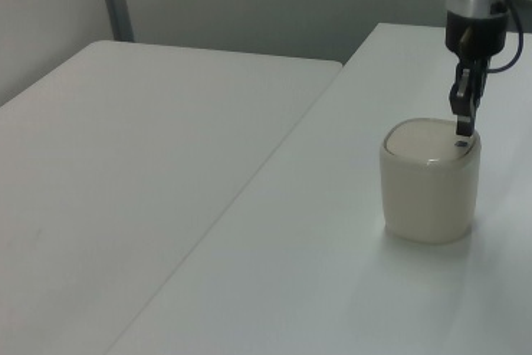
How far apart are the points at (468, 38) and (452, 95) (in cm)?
7.2
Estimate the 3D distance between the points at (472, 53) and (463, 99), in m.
0.056
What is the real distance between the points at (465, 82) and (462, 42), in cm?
5.0
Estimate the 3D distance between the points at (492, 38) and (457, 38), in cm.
4.1
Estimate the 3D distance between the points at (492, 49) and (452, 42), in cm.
5.0
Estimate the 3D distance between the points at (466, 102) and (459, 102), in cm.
1.1
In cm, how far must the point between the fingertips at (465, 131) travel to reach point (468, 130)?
2.0
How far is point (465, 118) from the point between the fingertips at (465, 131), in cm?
3.0
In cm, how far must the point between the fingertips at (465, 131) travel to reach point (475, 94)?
7.2
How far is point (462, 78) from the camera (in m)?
1.092
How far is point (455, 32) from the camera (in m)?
1.069
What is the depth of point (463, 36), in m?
1.064
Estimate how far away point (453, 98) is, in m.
1.093
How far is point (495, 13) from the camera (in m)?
1.034
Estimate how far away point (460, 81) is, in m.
1.092
